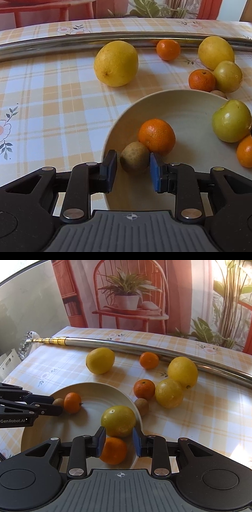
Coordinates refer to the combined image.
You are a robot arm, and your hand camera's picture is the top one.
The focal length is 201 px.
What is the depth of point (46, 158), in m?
0.180
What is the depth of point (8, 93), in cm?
22.8
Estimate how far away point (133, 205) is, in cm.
15.5
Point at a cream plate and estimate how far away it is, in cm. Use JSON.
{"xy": [189, 108], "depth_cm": 22.9}
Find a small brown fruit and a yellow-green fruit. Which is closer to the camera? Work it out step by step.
Small brown fruit: at (134, 157), depth ≈ 15.1 cm
Yellow-green fruit: at (230, 120), depth ≈ 18.8 cm
Depths: 15.1 < 18.8
Answer: small brown fruit
